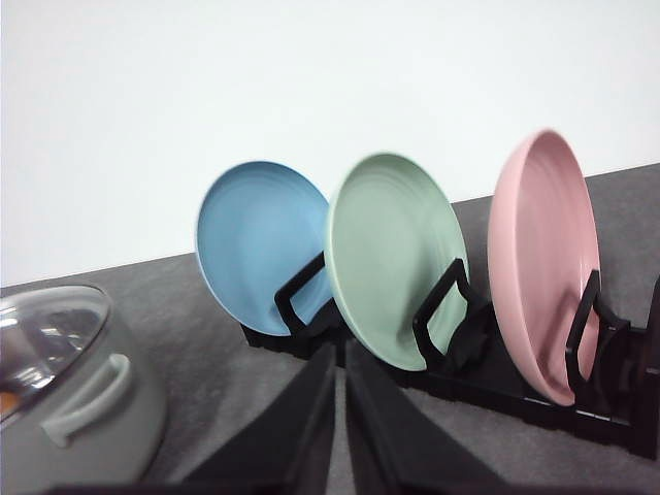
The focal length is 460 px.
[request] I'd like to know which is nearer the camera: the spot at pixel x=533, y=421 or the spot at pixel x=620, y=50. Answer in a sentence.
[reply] Of the spot at pixel x=620, y=50 and the spot at pixel x=533, y=421, the one nearer the lens is the spot at pixel x=533, y=421.
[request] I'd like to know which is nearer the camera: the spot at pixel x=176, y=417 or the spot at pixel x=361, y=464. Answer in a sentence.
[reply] Of the spot at pixel x=361, y=464 and the spot at pixel x=176, y=417, the one nearer the lens is the spot at pixel x=361, y=464.
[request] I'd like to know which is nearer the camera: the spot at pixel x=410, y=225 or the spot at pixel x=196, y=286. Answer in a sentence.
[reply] Of the spot at pixel x=196, y=286 and the spot at pixel x=410, y=225, the one nearer the lens is the spot at pixel x=410, y=225.
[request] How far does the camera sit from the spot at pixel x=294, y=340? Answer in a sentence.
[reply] From the viewpoint of this photo, the spot at pixel x=294, y=340 is 500 millimetres away.
